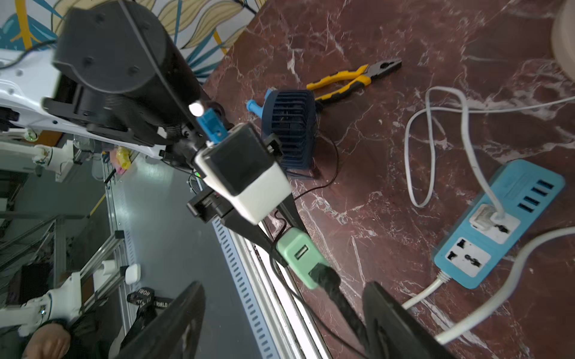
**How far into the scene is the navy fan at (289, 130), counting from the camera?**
Maybe 31.5 centimeters.

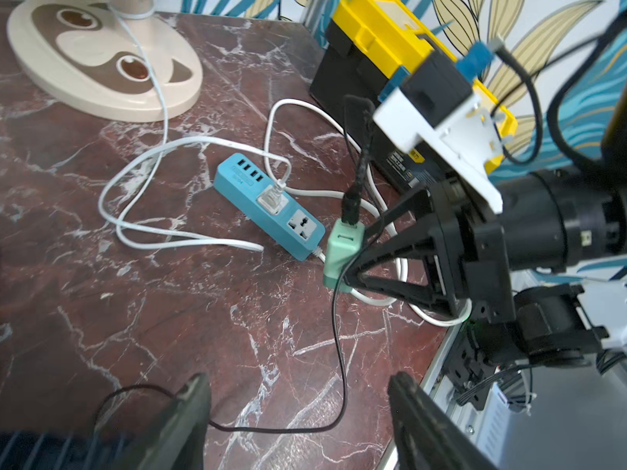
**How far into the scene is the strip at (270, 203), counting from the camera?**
Maybe 33.5 centimeters.

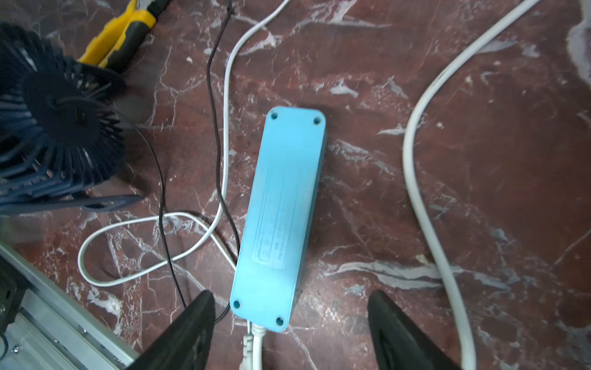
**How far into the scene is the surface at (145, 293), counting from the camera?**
Maybe 22.4 centimeters.

